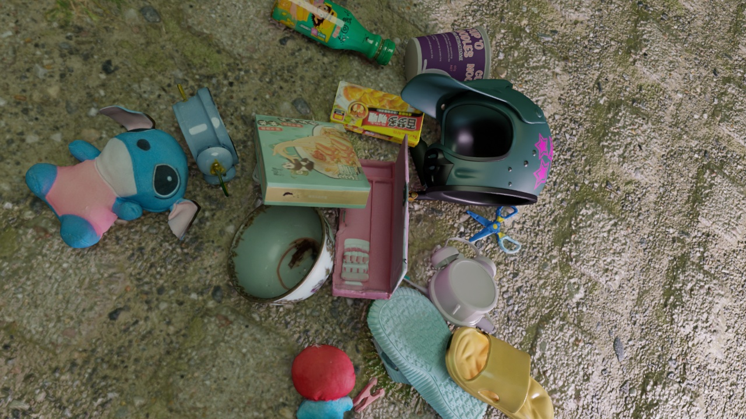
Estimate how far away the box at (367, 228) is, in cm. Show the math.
Edge pixels: (406, 137), (335, 296)
True size across the line of sight: about 25.6 cm
Size in pixels = sqrt((406 - 335)^2 + (296 - 137)^2) = 174 px
Focal length: about 530 px
Distance = focal length * true size / size in pixels = 530 * 25.6 / 174 = 78.0 cm
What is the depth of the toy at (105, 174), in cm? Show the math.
Edge pixels: (25, 176), (188, 176)
True size across the line of sight: about 21.7 cm
Size in pixels = 188 - 25 = 163 px
Distance = focal length * true size / size in pixels = 530 * 21.7 / 163 = 70.6 cm
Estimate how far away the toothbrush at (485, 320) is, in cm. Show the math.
Edge pixels: (402, 280), (494, 324)
True size across the line of sight: about 17.0 cm
Size in pixels = sqrt((494 - 402)^2 + (324 - 280)^2) = 102 px
Distance = focal length * true size / size in pixels = 530 * 17.0 / 102 = 88.3 cm
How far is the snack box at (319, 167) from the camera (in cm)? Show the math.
Edge pixels: (254, 177), (366, 177)
True size across the line of sight: about 16.5 cm
Size in pixels = 366 - 254 = 112 px
Distance = focal length * true size / size in pixels = 530 * 16.5 / 112 = 78.1 cm
